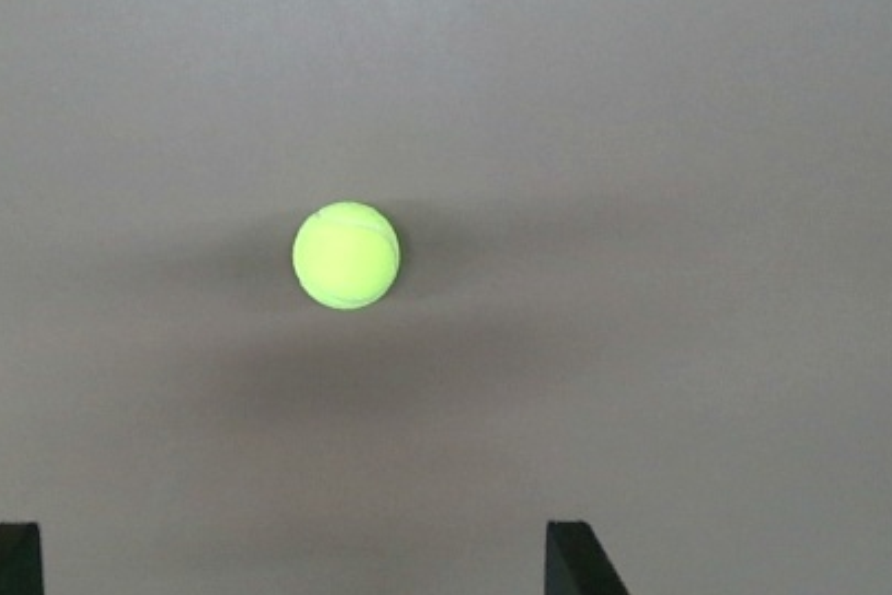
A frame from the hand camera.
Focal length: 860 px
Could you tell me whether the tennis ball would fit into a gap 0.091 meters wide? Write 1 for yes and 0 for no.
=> 1
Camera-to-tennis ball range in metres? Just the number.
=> 0.480
